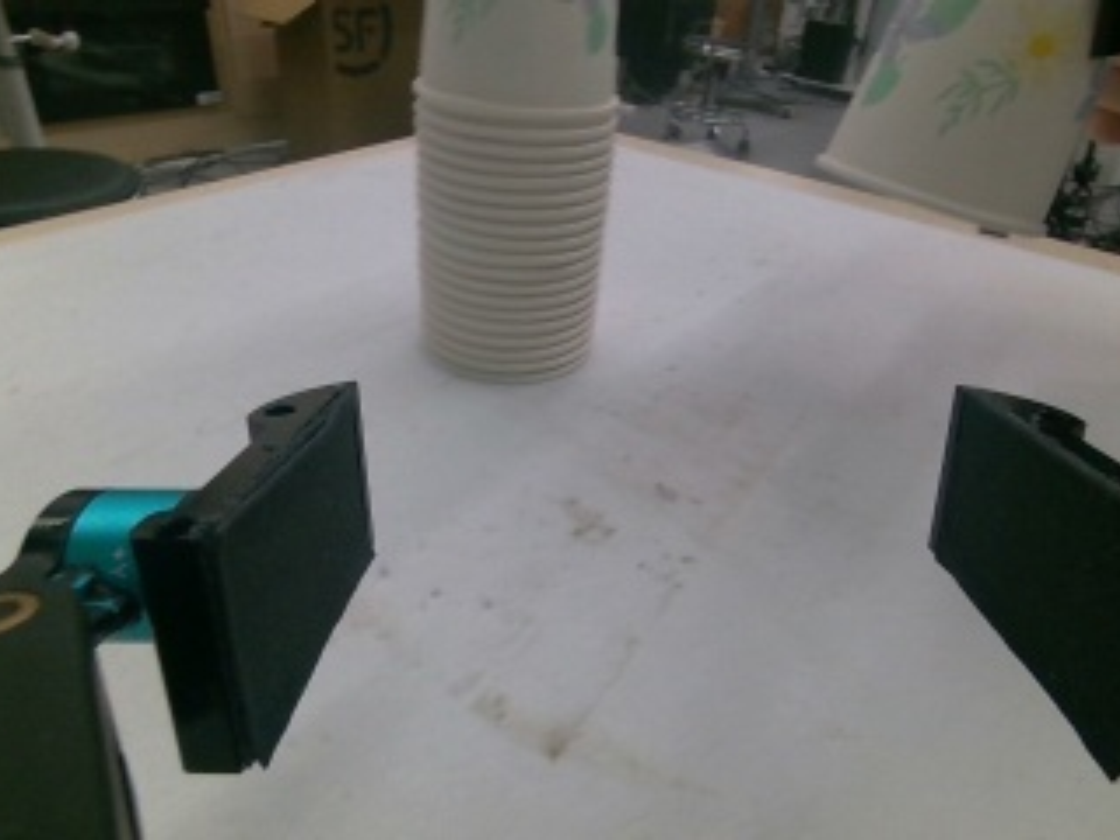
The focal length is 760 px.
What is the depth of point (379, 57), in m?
2.360
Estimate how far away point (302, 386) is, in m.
0.280
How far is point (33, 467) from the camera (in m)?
0.230
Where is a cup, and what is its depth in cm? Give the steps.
Pixel: (957, 138)
Opposite edges: (876, 59), (1082, 128)
Span in the image = sqrt((1082 - 876)**2 + (128 - 59)**2) = 217 px
Real span ~ 5.8 cm
Depth = focal length * real span / span in the image = 760 * 5.8 / 217 = 20.3 cm
